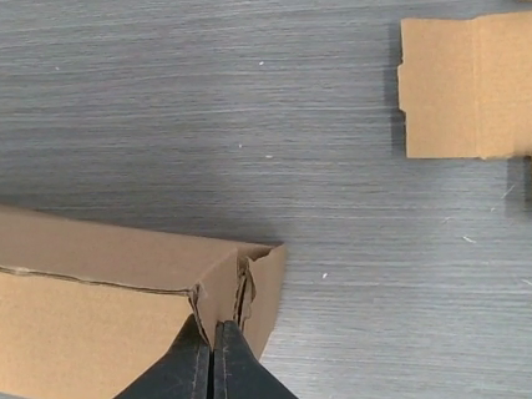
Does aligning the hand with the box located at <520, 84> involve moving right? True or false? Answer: True.
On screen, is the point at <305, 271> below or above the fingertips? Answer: Above.
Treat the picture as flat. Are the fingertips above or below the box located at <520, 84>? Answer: Below.
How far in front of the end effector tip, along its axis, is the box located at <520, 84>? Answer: Roughly 7.9 inches.
